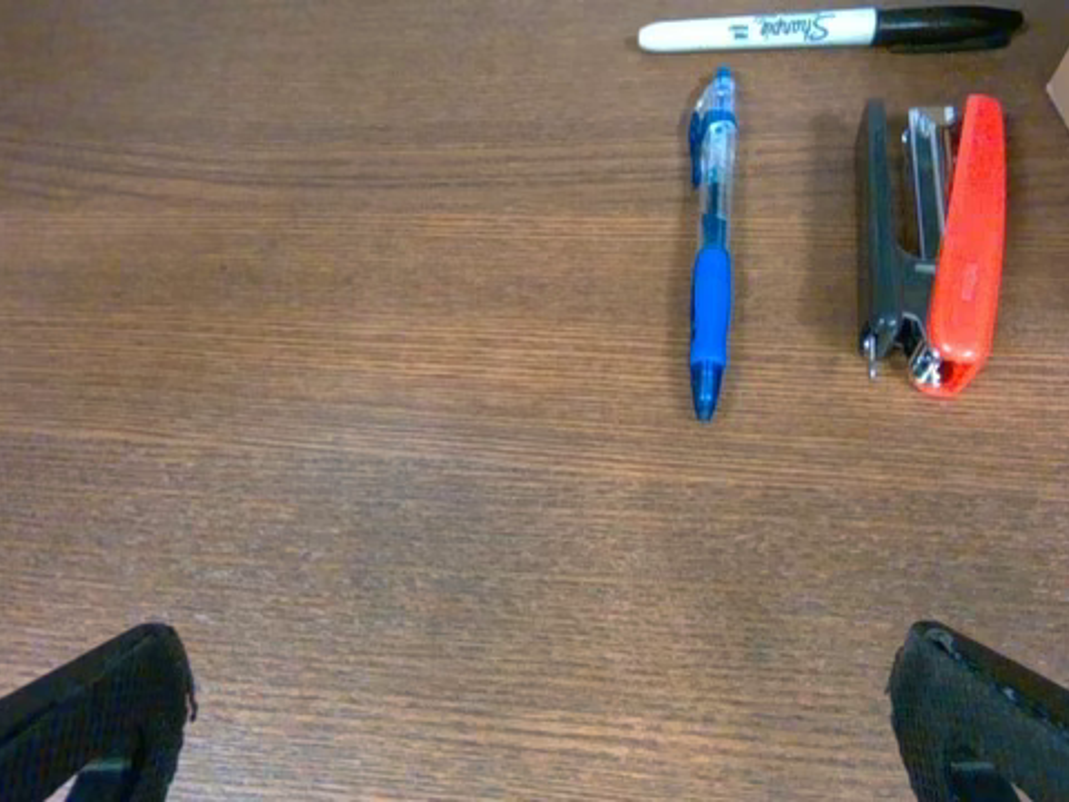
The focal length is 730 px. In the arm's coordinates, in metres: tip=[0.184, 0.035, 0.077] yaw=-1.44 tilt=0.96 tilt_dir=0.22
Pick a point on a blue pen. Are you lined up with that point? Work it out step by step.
Blue pen: pixel (713, 119)
Going straight down, the gripper lands at: (591, 721)
Gap right in the picture: about 0.046 m
Gap up in the picture: about 0.192 m
Picture right, in the arm's axes = (cos(yaw), sin(yaw)) = (cos(-1.44), sin(-1.44)) = (0.130, -0.991)
Picture up, in the arm's axes = (-sin(yaw), cos(yaw)) = (0.991, 0.130)
Move = gap right * picture right + gap up * picture up = 0.046 * (0.130, -0.991) + 0.192 * (0.991, 0.130) = (0.196, -0.021) m
Goal = tip + move = (0.184, 0.035) + (0.196, -0.021) = (0.380, 0.014) m
Distance to move = sqrt(0.196^2 + (-0.021)^2) = 0.197 m
Lined up (within 0.02 m)? 0.197 >= 0.02, so no
